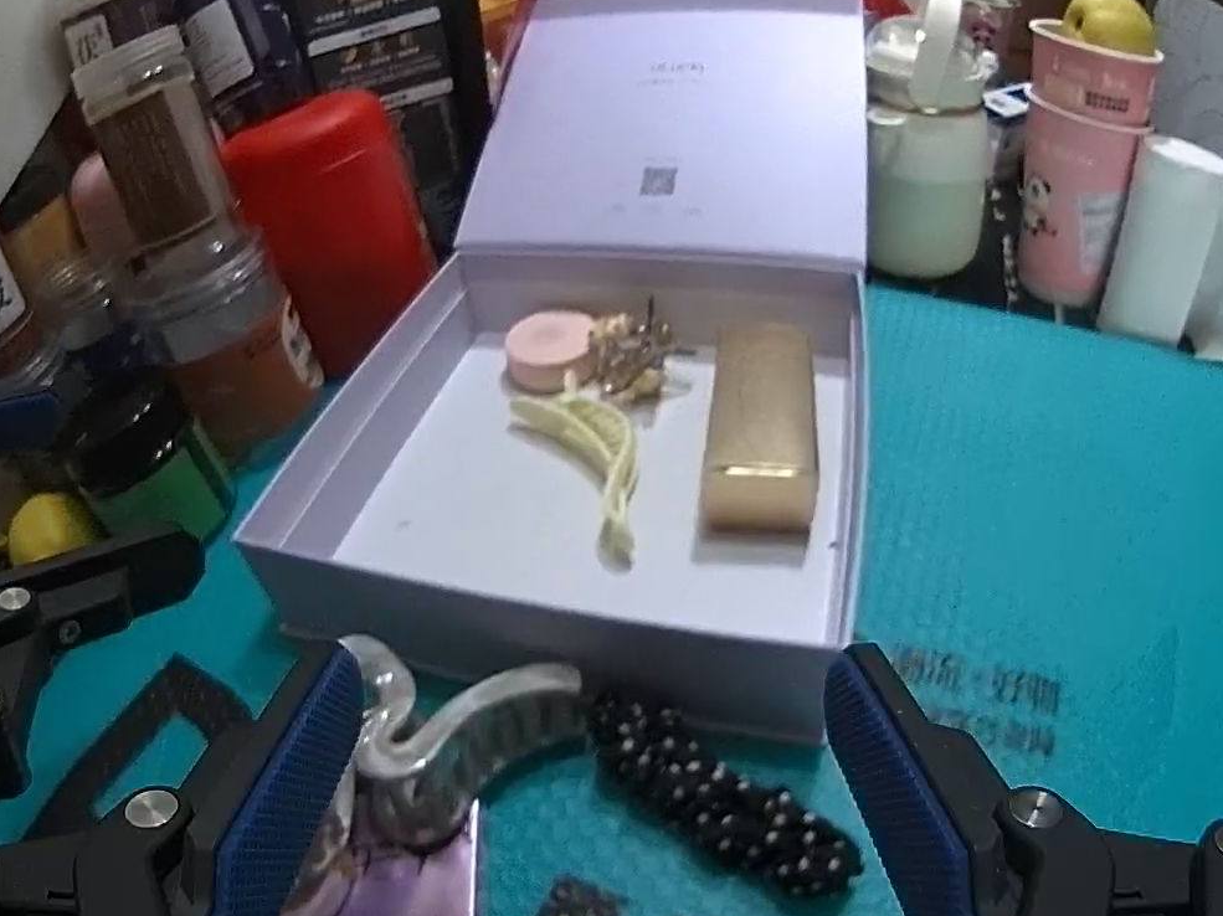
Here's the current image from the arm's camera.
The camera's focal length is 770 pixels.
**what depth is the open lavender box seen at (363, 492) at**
34.5 centimetres, roughly.

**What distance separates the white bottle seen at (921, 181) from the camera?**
It's 40.2 centimetres away.

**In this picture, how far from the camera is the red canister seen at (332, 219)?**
About 37.1 centimetres.

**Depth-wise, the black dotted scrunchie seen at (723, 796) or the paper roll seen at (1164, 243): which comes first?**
The black dotted scrunchie is nearer.

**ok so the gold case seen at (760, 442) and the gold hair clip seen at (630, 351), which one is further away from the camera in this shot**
The gold hair clip is more distant.

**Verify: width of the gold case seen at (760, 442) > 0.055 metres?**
nope

